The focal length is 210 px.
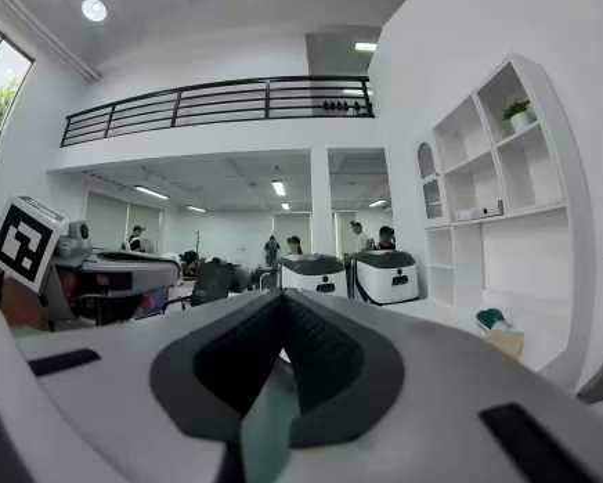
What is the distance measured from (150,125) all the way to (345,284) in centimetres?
367.6

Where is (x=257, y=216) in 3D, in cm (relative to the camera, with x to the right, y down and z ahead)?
(-152.4, -84.4, 717.6)

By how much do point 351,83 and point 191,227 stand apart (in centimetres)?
693.3

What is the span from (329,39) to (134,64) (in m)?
4.204

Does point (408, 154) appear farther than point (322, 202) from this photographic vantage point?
No

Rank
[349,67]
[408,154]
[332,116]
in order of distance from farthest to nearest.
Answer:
[349,67] > [332,116] > [408,154]

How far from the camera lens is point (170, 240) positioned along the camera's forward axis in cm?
707.8

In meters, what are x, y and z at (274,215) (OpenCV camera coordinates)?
(-0.934, -0.897, 7.173)

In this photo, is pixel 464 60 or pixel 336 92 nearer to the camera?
pixel 464 60

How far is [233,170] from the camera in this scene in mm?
3653

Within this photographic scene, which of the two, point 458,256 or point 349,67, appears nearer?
point 458,256

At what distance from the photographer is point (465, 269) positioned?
1.133 m

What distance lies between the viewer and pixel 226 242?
7.180 m

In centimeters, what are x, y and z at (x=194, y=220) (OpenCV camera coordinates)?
(-393.7, -63.7, 711.1)

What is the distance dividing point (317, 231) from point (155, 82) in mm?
4032

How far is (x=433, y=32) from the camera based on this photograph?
977 mm

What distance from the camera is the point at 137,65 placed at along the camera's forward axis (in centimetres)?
254.4

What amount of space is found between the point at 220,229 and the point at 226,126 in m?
5.241

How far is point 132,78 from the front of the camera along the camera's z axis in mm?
2563

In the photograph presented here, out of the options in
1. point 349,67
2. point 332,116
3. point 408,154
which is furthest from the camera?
point 349,67

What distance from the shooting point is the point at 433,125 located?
1095 mm

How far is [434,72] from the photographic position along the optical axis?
116.5 cm

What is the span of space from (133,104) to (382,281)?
4.636 meters
